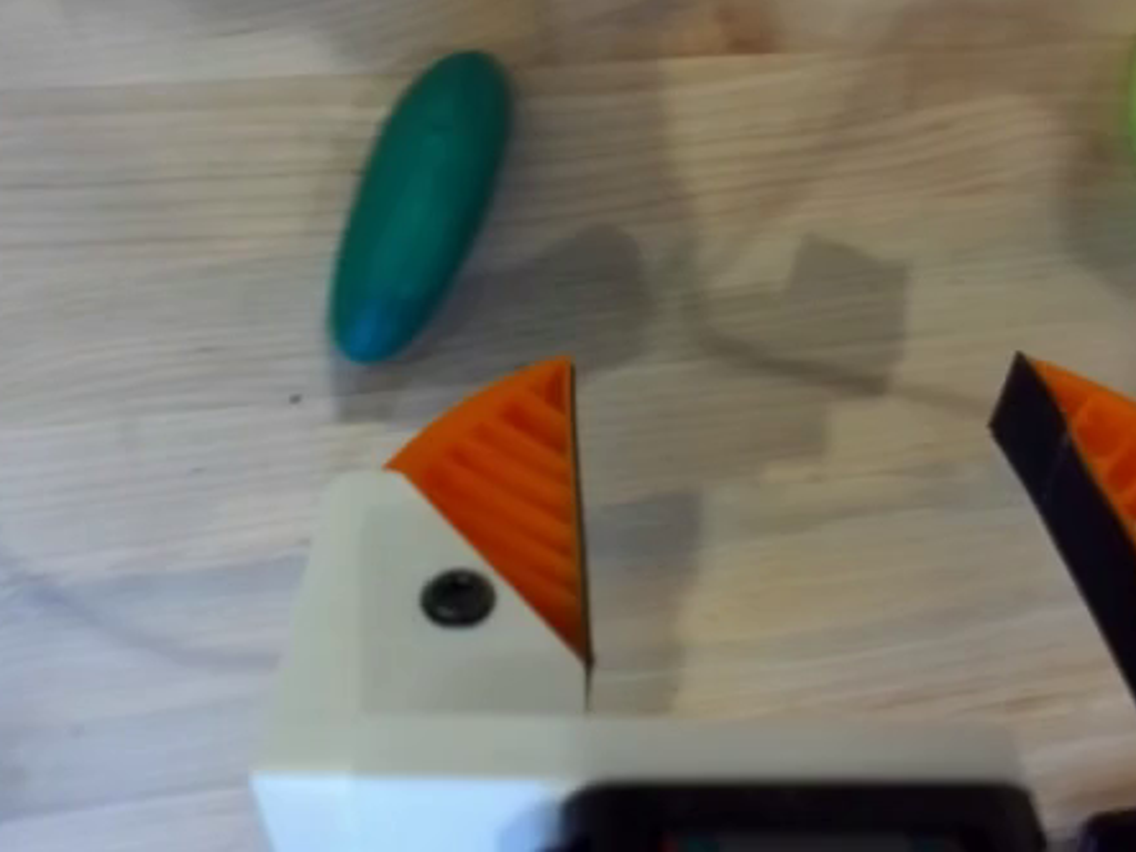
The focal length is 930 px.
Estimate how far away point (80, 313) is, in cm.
24.9
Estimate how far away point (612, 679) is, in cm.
30.7
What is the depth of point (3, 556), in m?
0.26
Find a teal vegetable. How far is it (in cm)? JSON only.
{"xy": [418, 205], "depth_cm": 23.3}
